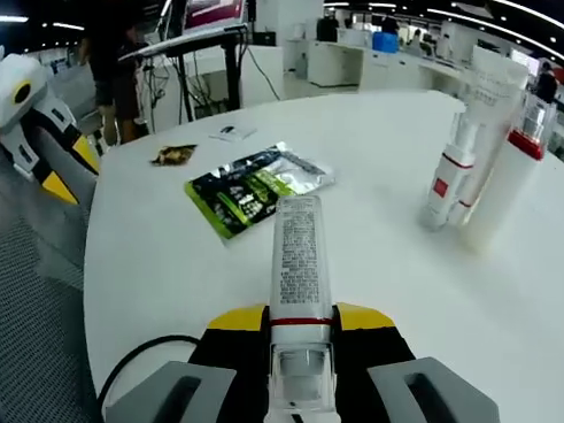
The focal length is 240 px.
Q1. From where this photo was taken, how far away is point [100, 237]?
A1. 8.6 inches

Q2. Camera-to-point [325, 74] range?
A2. 128.0 inches

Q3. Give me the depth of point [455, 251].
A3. 7.7 inches

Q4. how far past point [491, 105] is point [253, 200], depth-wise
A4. 4.6 inches

